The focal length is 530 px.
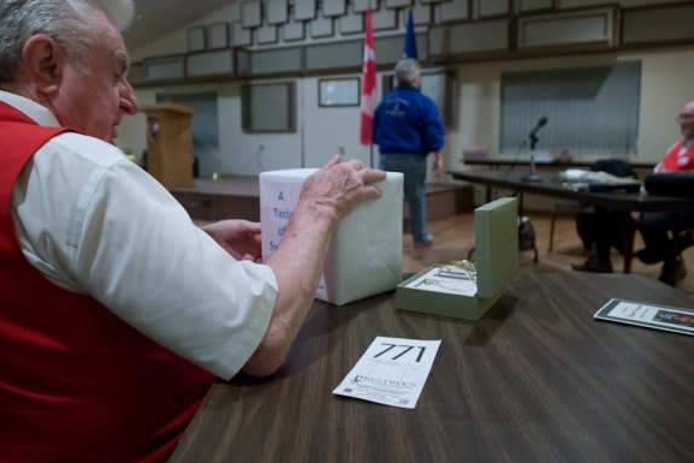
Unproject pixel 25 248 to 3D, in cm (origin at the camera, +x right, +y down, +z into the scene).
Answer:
(-37, 2, 59)

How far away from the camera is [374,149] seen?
7.16 meters

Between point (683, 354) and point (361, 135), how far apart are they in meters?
5.81

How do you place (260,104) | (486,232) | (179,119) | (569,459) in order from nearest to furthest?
(569,459) → (486,232) → (179,119) → (260,104)

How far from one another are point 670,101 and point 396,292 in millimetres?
5765

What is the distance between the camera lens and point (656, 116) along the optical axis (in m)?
5.63

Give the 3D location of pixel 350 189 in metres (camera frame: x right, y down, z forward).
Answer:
(0.01, -0.07, 0.92)

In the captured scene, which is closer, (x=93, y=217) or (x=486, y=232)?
(x=93, y=217)

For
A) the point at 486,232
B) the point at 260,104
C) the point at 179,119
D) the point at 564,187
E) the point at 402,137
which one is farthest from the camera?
the point at 260,104

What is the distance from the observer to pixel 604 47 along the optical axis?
5.57m

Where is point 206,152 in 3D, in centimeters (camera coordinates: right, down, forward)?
(-235, -133, 869)

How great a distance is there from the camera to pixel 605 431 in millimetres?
583

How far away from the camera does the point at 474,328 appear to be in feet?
2.90

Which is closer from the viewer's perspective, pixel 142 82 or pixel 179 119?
pixel 179 119

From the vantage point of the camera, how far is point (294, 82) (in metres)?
7.70

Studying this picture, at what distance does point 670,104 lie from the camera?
18.2 feet

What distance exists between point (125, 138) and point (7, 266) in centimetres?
972

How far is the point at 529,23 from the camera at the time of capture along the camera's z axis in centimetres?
581

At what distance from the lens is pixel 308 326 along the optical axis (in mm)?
893

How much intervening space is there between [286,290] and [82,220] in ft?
0.89

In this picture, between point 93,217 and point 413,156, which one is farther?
point 413,156

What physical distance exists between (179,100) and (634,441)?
9151 millimetres

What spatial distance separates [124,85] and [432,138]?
11.3ft
